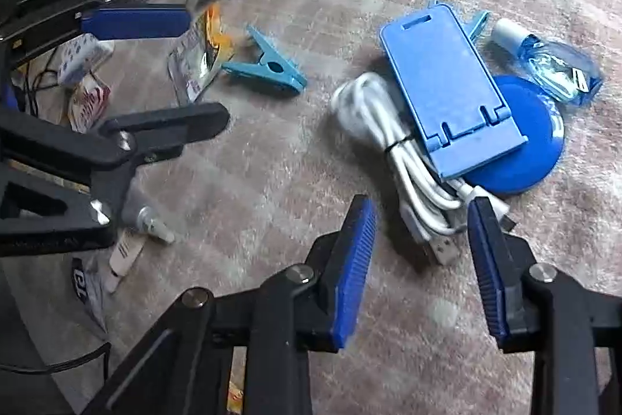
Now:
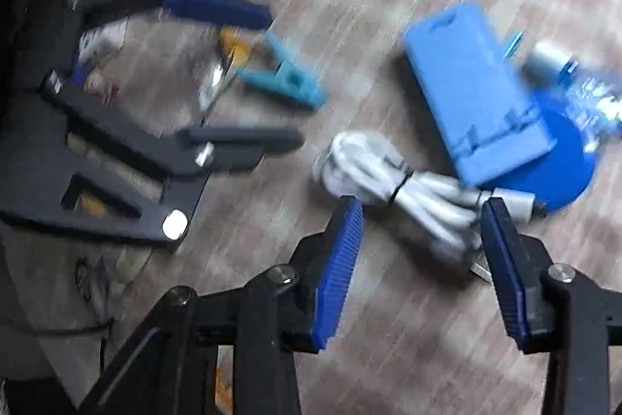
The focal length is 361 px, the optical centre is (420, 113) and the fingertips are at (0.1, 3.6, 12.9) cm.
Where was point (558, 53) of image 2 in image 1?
[521, 28]
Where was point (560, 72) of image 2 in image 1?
[523, 44]
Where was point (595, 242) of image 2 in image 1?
[570, 205]
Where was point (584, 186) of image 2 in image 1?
[556, 159]
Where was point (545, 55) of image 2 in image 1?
[509, 30]
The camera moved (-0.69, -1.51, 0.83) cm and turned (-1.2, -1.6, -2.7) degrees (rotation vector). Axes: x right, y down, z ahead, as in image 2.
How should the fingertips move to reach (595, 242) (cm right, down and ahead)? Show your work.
Same point in image 1: (570, 205)
Lens distortion: too large to triangulate
Estimated depth ≈ 13.2 cm
Right of the camera ≈ 7.4 cm
Down from the camera ≈ 5.4 cm
From the fingertips = (right, down, depth) - fingertips = (7.4, 5.4, 13.2) - (0.1, 3.6, 12.9) = (7.3, 1.8, 0.3) cm
Would the fingertips close on that exact spot? no
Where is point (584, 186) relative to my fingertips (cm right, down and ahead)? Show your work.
Same point in image 1: (556, 159)
Lens distortion: too large to triangulate
Estimated depth ≈ 12.7 cm
Right of the camera ≈ 6.3 cm
Down from the camera ≈ 2.8 cm
From the fingertips = (right, down, depth) - fingertips = (6.3, 2.8, 12.7) - (0.1, 3.6, 12.9) = (6.2, -0.8, -0.2) cm
Would the fingertips close on that exact spot? no
